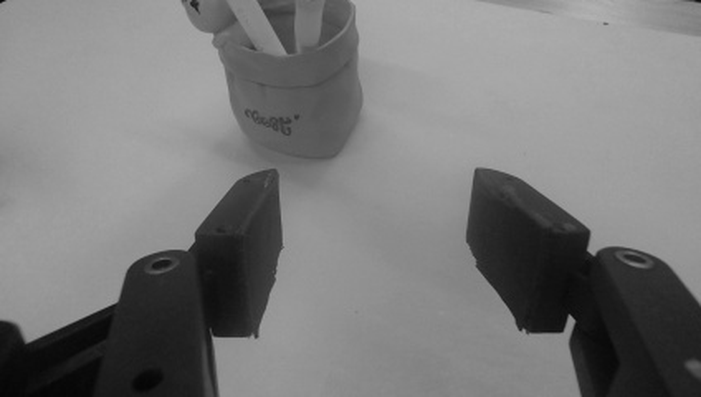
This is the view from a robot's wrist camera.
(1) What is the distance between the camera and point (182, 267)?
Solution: 6.9cm
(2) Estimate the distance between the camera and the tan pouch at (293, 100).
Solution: 19.2cm
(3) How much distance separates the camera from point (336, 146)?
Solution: 22.6cm
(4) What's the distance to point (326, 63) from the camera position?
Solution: 18.0cm
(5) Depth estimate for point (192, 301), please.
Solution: 6.0cm
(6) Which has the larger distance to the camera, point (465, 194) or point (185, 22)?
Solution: Point (185, 22)
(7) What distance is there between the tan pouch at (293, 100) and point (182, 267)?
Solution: 14.0cm
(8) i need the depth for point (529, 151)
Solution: 22.6cm
